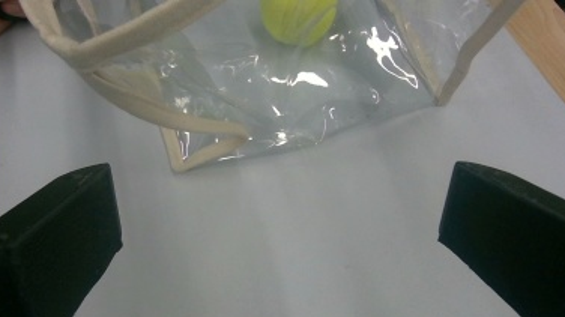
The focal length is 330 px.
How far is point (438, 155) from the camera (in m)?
0.27
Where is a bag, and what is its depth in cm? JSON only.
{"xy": [248, 87], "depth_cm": 29.7}
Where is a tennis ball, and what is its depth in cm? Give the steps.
Pixel: (298, 20)
Opposite edges: (263, 23), (332, 23)
Size in pixels = 332 − 263 = 69 px
Real size ≈ 6.2 cm
Depth = focal length × real size ÷ size in pixels = 330 × 6.2 ÷ 69 = 29.7 cm
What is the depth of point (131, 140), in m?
0.28
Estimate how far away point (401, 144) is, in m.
0.28
